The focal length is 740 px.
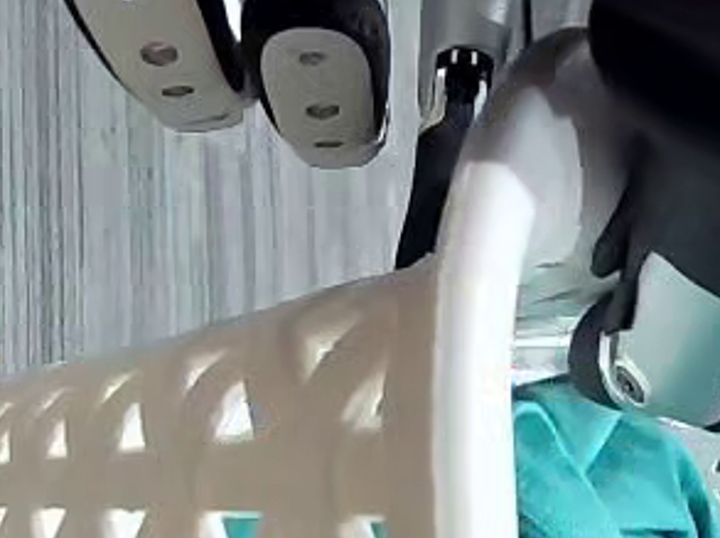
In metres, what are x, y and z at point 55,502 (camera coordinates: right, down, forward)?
(-0.044, 0.034, 0.125)

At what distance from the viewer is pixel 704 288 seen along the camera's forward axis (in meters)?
0.08

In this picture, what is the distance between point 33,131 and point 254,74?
2.445 ft

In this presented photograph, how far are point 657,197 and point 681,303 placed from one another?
1.7 centimetres

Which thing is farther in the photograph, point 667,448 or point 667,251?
point 667,448

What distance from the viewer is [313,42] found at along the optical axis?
10.7cm

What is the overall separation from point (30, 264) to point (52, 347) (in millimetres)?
84

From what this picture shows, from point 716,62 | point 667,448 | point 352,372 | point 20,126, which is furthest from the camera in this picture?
point 20,126

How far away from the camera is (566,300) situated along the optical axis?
10.0 centimetres

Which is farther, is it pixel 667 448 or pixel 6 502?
pixel 667 448

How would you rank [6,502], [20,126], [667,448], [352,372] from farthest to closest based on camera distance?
[20,126]
[667,448]
[6,502]
[352,372]

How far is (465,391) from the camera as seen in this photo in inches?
2.58

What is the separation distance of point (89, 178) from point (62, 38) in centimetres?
14.5

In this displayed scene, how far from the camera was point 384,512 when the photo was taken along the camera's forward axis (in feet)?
0.23

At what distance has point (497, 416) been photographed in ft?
0.22

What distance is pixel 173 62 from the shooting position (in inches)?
4.53

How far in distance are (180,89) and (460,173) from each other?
0.07 meters

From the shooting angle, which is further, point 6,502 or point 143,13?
point 6,502

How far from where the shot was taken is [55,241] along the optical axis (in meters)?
0.80

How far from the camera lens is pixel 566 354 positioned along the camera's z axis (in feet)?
0.39

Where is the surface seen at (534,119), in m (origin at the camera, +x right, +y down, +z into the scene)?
(0.018, -0.016, 0.075)

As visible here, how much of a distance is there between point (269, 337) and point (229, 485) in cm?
1.7

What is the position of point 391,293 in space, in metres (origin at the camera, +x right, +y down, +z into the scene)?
(0.003, 0.002, 0.075)
